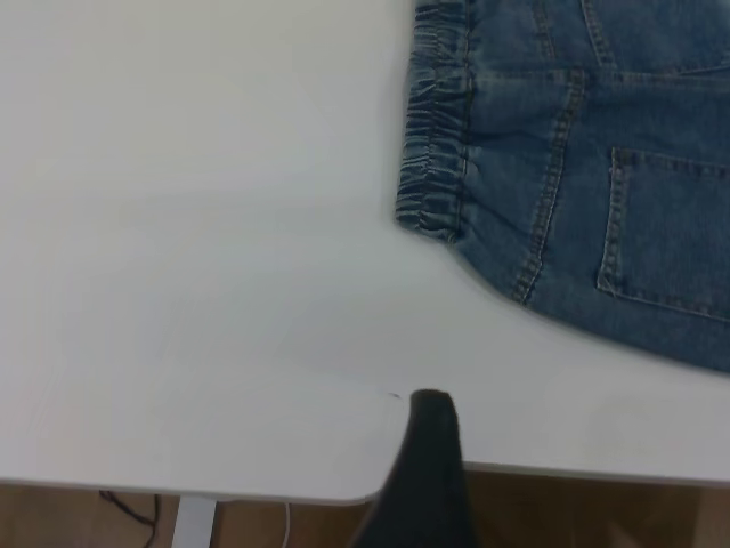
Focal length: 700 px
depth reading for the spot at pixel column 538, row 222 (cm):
45.1
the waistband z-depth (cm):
48.0
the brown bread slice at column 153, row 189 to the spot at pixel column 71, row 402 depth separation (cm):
No brown bread slice in this image.
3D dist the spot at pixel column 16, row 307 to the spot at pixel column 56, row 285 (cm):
2.6
